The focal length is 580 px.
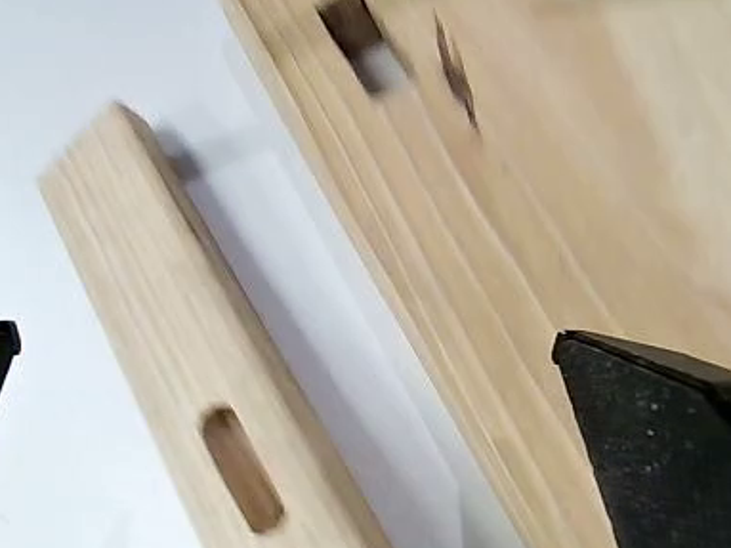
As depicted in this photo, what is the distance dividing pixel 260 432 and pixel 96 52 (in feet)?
0.511

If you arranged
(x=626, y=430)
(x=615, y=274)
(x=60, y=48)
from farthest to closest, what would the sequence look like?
1. (x=60, y=48)
2. (x=615, y=274)
3. (x=626, y=430)

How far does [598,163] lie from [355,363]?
7.7 centimetres

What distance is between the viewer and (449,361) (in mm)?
133

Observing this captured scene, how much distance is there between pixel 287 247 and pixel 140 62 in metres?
0.093

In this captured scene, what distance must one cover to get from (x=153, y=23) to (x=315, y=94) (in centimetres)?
8.8

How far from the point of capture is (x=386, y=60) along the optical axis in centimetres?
15.9

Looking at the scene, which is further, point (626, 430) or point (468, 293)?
point (468, 293)

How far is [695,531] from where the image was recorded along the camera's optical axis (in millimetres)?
67

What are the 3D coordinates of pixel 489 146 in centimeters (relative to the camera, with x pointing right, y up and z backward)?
(3.0, 3.2, -14.9)

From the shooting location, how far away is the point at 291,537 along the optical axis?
0.410 feet

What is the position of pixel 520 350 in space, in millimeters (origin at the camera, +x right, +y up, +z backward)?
(34, -17, -133)

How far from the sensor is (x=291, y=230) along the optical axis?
17.1cm

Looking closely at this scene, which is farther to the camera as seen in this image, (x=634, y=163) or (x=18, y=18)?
(x=18, y=18)

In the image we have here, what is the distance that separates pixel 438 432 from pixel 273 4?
12.7cm

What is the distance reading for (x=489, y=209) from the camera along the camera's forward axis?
145 mm

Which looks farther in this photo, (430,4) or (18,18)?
(18,18)

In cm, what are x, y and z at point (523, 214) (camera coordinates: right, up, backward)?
(3.7, 1.4, -14.3)

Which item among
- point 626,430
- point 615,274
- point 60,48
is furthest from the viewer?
point 60,48

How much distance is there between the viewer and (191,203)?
16.9 cm

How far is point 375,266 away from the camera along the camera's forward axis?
0.144 metres

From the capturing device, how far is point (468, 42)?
157 mm

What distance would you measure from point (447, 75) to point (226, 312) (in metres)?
0.084
